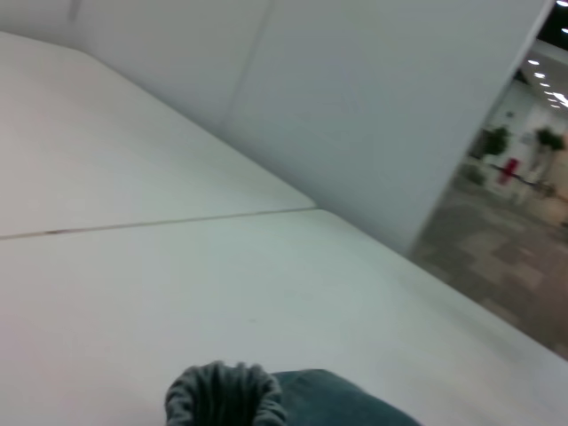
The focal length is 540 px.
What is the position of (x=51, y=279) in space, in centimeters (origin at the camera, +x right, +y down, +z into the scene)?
(-15.2, 4.3, 36.6)

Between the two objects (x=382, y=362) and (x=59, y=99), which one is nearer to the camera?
(x=382, y=362)

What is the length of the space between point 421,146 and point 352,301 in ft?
1.110

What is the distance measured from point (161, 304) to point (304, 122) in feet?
1.785

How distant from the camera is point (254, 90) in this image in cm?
91.9

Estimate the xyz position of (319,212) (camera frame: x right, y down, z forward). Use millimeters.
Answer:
(60, -5, 790)

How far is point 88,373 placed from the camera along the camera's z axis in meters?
0.303

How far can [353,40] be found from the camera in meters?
0.830

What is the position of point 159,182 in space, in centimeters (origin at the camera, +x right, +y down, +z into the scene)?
(-13.5, -3.8, 61.5)

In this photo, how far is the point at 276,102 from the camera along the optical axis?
90.0 cm

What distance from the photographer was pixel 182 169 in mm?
694

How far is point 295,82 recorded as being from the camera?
880 mm

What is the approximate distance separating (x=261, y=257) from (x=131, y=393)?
259mm

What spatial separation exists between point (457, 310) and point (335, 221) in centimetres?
20.9

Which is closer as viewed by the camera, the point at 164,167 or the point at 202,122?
the point at 164,167

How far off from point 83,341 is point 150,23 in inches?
32.10

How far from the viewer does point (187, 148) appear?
0.789 meters

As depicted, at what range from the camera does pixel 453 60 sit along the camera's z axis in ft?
2.517

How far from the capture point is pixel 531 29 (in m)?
0.721

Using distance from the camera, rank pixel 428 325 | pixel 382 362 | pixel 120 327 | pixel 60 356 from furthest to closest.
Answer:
pixel 428 325 → pixel 382 362 → pixel 120 327 → pixel 60 356

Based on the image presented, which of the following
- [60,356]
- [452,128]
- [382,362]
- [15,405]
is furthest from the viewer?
[452,128]

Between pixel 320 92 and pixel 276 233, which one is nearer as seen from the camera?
pixel 276 233

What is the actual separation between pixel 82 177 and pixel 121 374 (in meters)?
0.278
